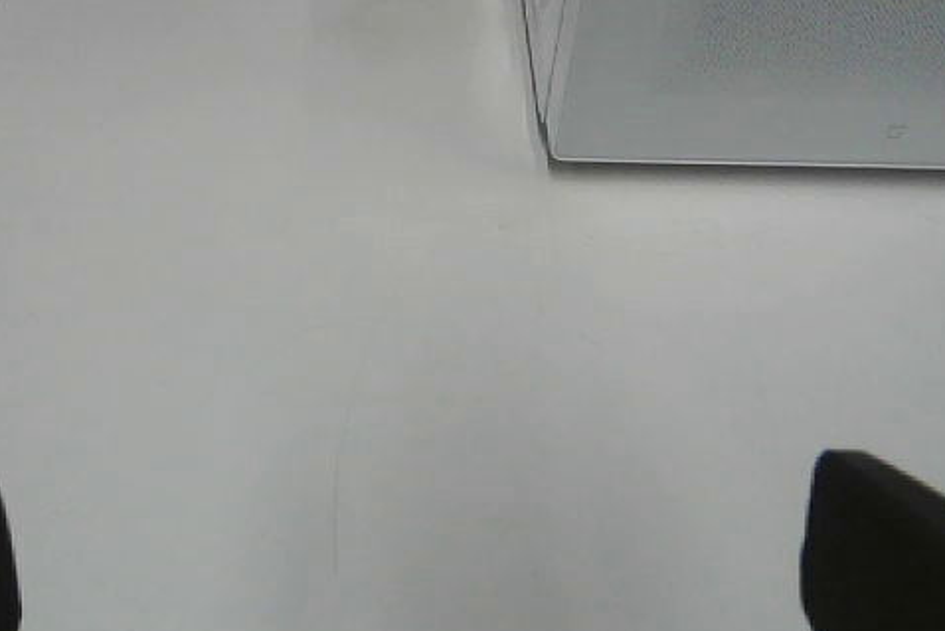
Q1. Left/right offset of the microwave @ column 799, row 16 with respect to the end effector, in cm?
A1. Right 19.4 centimeters.

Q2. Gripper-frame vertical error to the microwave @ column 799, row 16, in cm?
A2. Up 1.9 centimeters.

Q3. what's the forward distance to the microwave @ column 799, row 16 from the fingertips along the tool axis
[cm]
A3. Around 37.2 centimeters.

